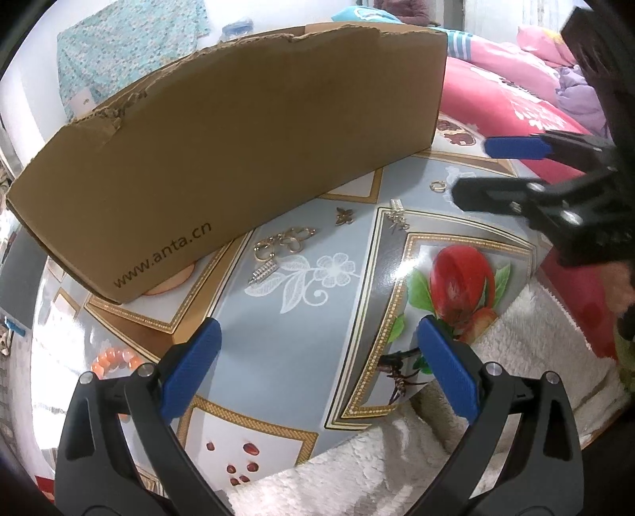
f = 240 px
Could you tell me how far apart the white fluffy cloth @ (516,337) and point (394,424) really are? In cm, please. 8.2
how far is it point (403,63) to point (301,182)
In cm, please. 10.7
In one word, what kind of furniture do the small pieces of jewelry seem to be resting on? Table
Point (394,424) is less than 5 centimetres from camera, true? no
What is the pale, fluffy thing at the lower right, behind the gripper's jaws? It is a fluffy white cloth that looks like a towel.
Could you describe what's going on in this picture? A cardboard box, a fluffy white cloth and several small pieces of jewelry lie on a surface with a printed fruit and flower pattern. Black gripper jaws with blue pads reach in from the bottom and the right. Pink and purple bedding can be seen in the background.
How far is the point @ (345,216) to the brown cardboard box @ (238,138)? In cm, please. 8.0
